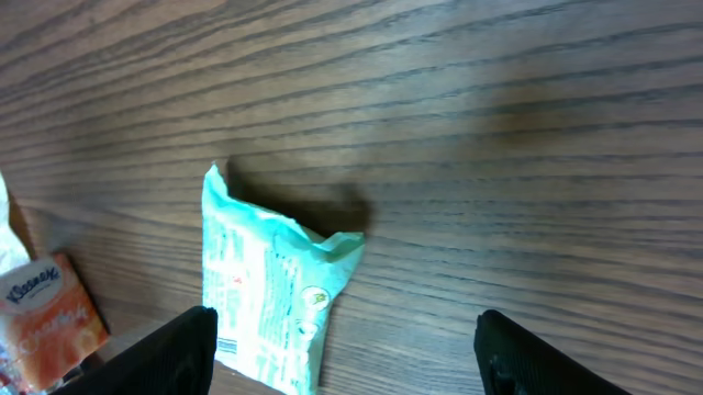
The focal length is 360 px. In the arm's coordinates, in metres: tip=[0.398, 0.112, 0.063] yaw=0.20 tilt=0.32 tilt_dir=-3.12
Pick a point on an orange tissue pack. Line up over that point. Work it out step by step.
Orange tissue pack: pixel (52, 328)
Where the gripper would land: (397, 221)
Gap right in the picture ≈ -0.221 m
Gap up in the picture ≈ -0.101 m
Picture right, in the arm's axes = (cos(yaw), sin(yaw)) = (cos(0.20), sin(0.20)) = (0.980, 0.199)
Picture up, in the arm's axes = (-sin(yaw), cos(yaw)) = (-0.199, 0.980)
Move = gap right × picture right + gap up × picture up = -0.221 × (0.980, 0.199) + (-0.101) × (-0.199, 0.980) = (-0.196, -0.143) m
New position = tip + move = (0.398, 0.112) + (-0.196, -0.143) = (0.202, -0.031) m
Length of the move = √((-0.196)² + (-0.143)²) = 0.243 m
Lined up already (within 0.02 m)? 0.243 ≥ 0.02, so no
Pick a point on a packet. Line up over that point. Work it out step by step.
Packet: pixel (277, 270)
Where the gripper would land: (397, 221)
Gap right in the picture ≈ -0.046 m
Gap up in the picture ≈ -0.018 m
Picture right, in the arm's axes = (cos(yaw), sin(yaw)) = (cos(0.20), sin(0.20)) = (0.980, 0.199)
Picture up, in the arm's axes = (-sin(yaw), cos(yaw)) = (-0.199, 0.980)
Move = gap right × picture right + gap up × picture up = -0.046 × (0.980, 0.199) + (-0.018) × (-0.199, 0.980) = (-0.041, -0.027) m
New position = tip + move = (0.398, 0.112) + (-0.041, -0.027) = (0.357, 0.085) m
Length of the move = √((-0.041)² + (-0.027)²) = 0.049 m
Lined up already (within 0.02 m)? 0.049 ≥ 0.02, so no
